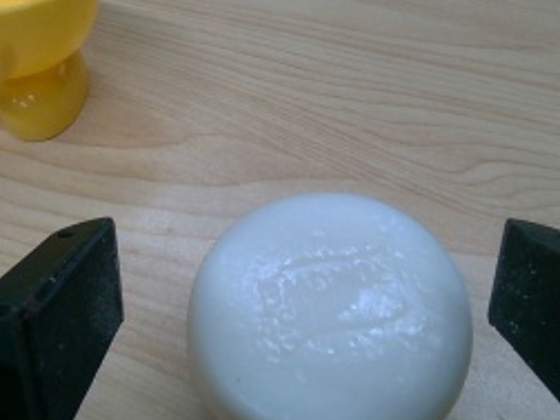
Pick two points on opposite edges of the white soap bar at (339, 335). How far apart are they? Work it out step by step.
Physical size ≈ 6.0 cm
Edge pixels: (190, 335), (470, 335)
Apparent size = 470 - 190 = 280 px
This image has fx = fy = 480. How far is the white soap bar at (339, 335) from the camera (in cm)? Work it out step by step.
Distance from the camera = focal length · physical size / apparent size = 480 · 6.0 / 280 = 10.3 cm
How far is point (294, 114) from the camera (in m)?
0.185
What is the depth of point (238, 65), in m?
0.200
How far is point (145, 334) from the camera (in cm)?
14.1
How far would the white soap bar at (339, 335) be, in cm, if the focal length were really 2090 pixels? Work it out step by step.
Distance from the camera = focal length · physical size / apparent size = 2090 · 6.0 / 280 = 44.8 cm
